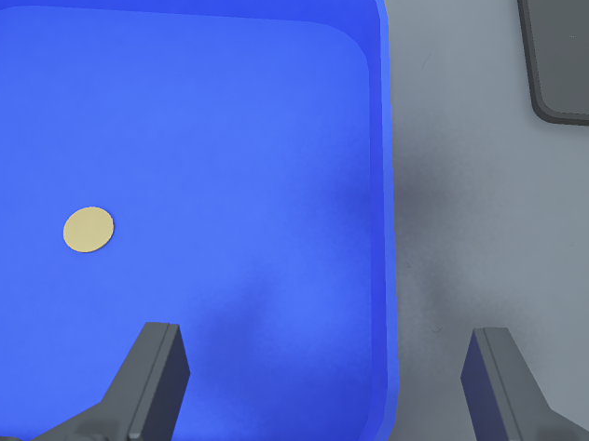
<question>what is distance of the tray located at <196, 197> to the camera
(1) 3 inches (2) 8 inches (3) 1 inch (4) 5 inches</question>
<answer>(2) 8 inches</answer>
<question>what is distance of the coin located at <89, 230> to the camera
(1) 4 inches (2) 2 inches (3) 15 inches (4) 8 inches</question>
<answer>(4) 8 inches</answer>
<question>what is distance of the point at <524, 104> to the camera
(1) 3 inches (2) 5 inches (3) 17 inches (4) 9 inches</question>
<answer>(4) 9 inches</answer>
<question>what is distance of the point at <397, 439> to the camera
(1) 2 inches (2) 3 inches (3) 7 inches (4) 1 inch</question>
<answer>(3) 7 inches</answer>
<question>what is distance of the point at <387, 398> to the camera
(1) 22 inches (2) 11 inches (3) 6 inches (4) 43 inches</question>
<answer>(3) 6 inches</answer>
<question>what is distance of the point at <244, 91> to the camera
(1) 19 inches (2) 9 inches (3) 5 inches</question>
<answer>(2) 9 inches</answer>
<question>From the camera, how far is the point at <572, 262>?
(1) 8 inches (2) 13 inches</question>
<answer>(1) 8 inches</answer>
